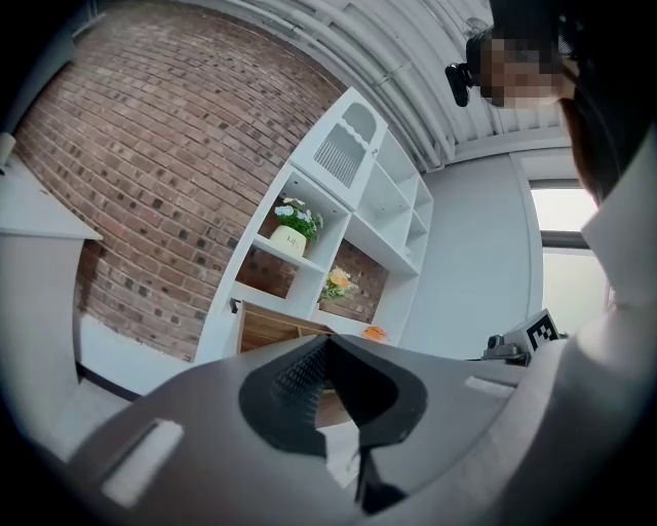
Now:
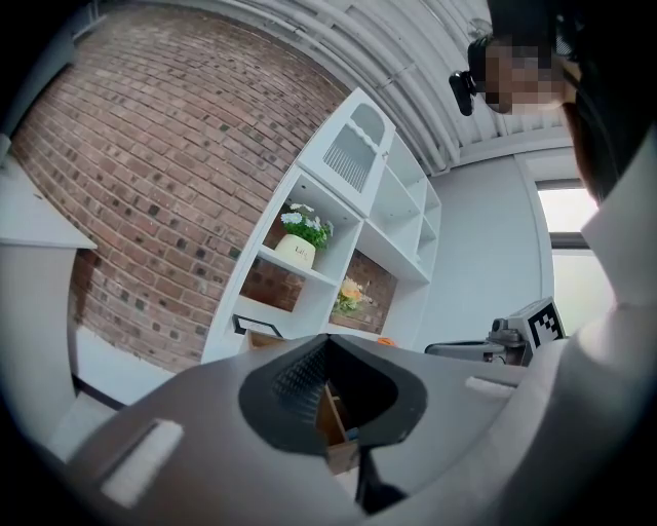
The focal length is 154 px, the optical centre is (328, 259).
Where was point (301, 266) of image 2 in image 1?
[292, 254]
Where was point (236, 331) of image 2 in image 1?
[232, 312]
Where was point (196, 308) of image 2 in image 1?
[196, 294]
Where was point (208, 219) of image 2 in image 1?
[209, 211]
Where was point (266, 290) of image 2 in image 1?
[262, 278]
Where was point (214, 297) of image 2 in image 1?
[212, 284]
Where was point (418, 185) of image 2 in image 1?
[409, 181]
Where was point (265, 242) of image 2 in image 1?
[259, 232]
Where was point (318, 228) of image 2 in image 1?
[309, 220]
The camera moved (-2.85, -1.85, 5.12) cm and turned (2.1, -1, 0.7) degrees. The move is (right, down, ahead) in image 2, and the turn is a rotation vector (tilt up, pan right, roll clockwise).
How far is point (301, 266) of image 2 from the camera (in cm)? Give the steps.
In image 1: (292, 254)
Lens distortion: small
Corrected for the turn = (292, 254) rotated by (-2.1, 1, -0.7) degrees = (295, 260)
Shift in x = 295 − 301 = -6 px, too small to triangulate
Depth ≈ 42.5 cm
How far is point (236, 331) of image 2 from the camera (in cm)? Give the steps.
In image 1: (232, 312)
Lens distortion: too large to triangulate
Depth ≈ 36.1 cm
